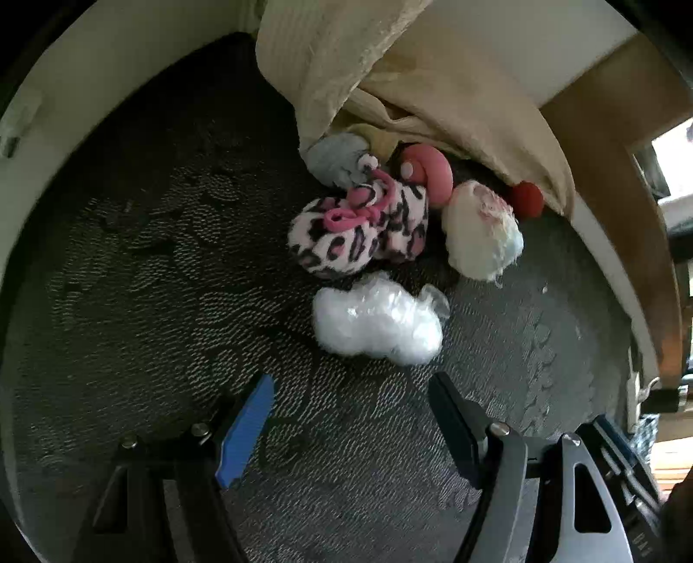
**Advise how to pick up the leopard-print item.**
Squeeze its soft middle gently

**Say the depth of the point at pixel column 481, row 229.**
It's roughly 13.7 cm from the lens.

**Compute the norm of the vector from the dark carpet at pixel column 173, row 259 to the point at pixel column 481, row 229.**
About 18.0 cm, straight-line.

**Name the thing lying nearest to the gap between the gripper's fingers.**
A bundle of white plastic wrap

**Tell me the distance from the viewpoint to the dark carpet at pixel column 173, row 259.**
12.9 cm or so.

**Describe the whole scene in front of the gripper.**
A few small soft items are grouped on a dark surface with a raised, swirling pattern. Among them are a leopard-print bundle with pink trim, a crinkled white plastic bundle and a rounded whitish lump, with beige fabric draped behind them. Two dark gripper fingers reach in from the bottom, and one has a blue strip.

